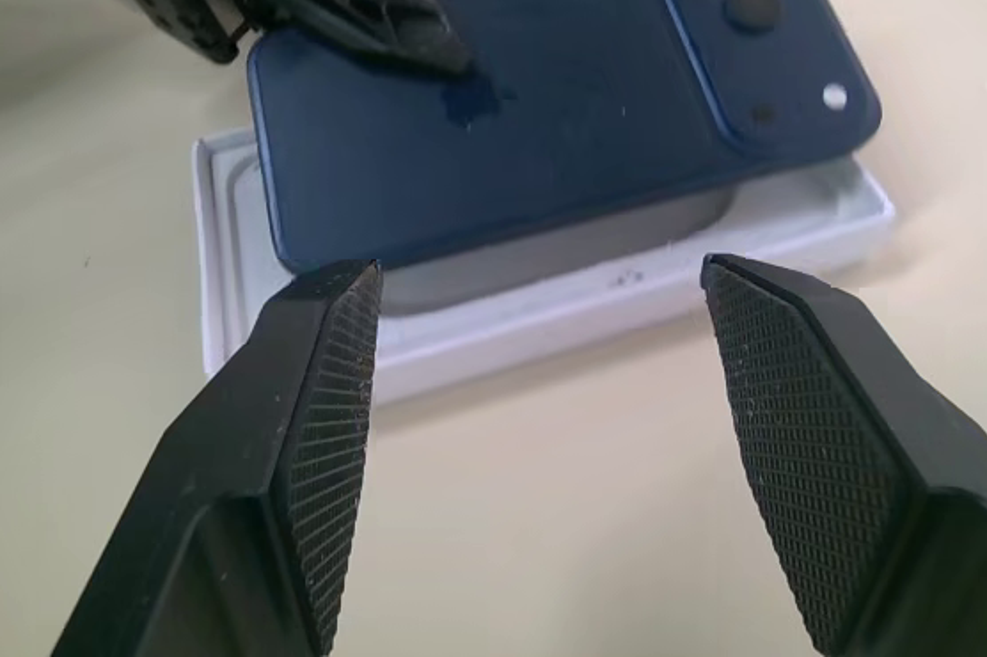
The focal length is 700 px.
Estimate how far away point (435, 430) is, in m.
0.173
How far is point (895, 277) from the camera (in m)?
0.188
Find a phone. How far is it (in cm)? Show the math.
Position in the image: (680, 66)
Edges: (263, 169), (838, 25)
Apparent span = √((838 - 263)² + (169 - 25)²) = 593 px
Real span ≈ 15.9 cm
Depth = focal length · real span / apparent span = 700 · 15.9 / 593 = 18.8 cm
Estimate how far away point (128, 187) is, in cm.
23.1
